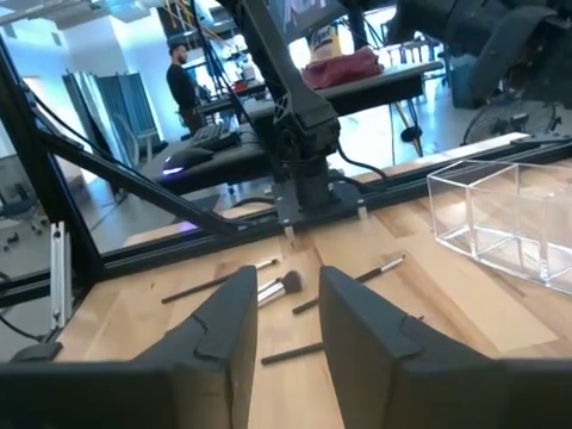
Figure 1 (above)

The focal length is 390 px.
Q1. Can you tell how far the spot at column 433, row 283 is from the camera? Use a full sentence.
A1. The distance from the camera to the spot at column 433, row 283 comes out to 378 millimetres.

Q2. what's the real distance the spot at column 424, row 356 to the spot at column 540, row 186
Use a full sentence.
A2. distance from the spot at column 424, row 356 to the spot at column 540, row 186 is roughly 543 millimetres

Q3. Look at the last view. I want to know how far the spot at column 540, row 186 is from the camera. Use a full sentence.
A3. Looking through the camera, the spot at column 540, row 186 is about 512 millimetres away.

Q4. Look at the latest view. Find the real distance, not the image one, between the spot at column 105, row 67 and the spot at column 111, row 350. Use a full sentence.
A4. Between the spot at column 105, row 67 and the spot at column 111, row 350, the distance is 4691 millimetres.

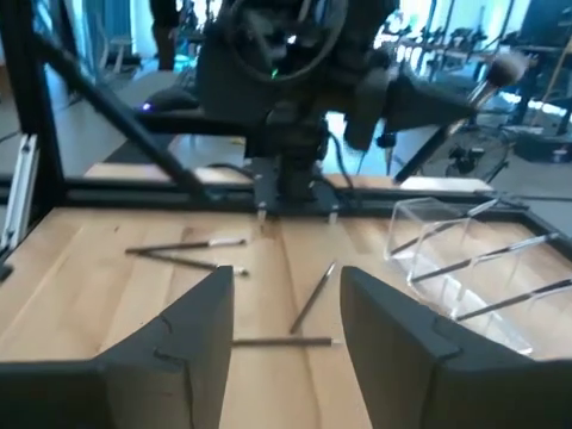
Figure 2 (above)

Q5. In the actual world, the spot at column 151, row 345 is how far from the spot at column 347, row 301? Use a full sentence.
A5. The estimated distance from the spot at column 347, row 301 to the spot at column 151, row 345 is 55 millimetres.

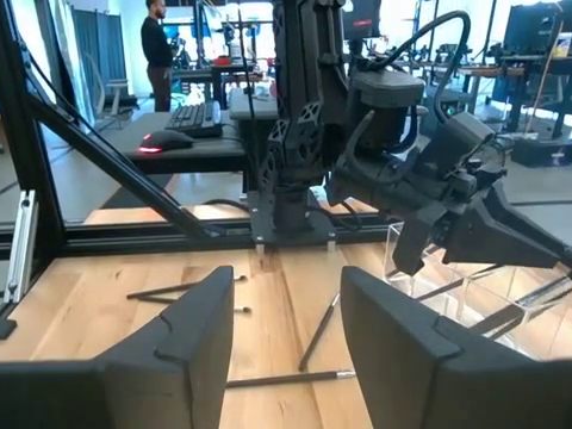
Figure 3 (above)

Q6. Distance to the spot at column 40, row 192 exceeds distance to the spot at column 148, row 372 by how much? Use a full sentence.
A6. The spot at column 40, row 192 sits deeper in the scene than the spot at column 148, row 372, by 467 millimetres.

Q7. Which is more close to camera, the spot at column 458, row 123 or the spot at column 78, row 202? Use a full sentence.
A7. In the comparison between the spot at column 458, row 123 and the spot at column 78, row 202, the closer to the camera is the spot at column 458, row 123.

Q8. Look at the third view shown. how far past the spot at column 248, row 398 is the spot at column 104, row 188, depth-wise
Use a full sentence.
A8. The depth of the spot at column 104, row 188 exceeds that of the spot at column 248, row 398 by 2684 millimetres.

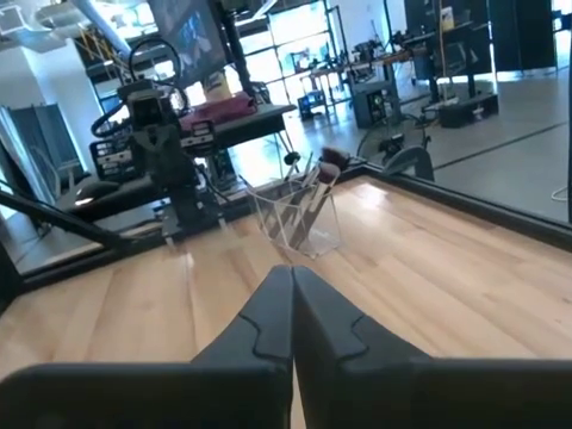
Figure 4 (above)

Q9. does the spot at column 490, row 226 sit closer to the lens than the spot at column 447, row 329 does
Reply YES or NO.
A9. NO.

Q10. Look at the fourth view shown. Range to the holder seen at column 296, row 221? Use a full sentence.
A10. The holder seen at column 296, row 221 has a depth from the camera of 568 millimetres.

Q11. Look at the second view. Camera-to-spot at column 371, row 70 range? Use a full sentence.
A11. The depth of the spot at column 371, row 70 is 329 millimetres.

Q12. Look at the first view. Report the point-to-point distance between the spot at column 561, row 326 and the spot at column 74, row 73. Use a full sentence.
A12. The spot at column 561, row 326 and the spot at column 74, row 73 sit about 4868 millimetres from each other.

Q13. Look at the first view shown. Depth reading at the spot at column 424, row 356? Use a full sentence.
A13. From where the picture was taken, the spot at column 424, row 356 is about 62 millimetres away.

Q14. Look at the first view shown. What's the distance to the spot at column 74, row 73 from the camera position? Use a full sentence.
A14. The distance between the lens and the spot at column 74, row 73 is 4097 millimetres.

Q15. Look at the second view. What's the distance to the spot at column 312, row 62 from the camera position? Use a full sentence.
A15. The spot at column 312, row 62 has a depth from the camera of 326 millimetres.

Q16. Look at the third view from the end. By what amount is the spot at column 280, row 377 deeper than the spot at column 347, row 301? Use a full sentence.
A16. How much farther the spot at column 280, row 377 is than the spot at column 347, row 301 from the camera: 225 millimetres.

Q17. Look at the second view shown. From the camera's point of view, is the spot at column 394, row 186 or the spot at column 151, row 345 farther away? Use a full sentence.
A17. Between the spot at column 151, row 345 and the spot at column 394, row 186, the greater distance from the camera belongs to the spot at column 394, row 186.

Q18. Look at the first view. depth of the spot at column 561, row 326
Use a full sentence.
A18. The distance from the camera to the spot at column 561, row 326 is 296 millimetres.

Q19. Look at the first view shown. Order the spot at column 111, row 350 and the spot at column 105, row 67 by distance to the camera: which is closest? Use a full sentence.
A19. Of the spot at column 111, row 350 and the spot at column 105, row 67, nearest the camera position is the spot at column 111, row 350.

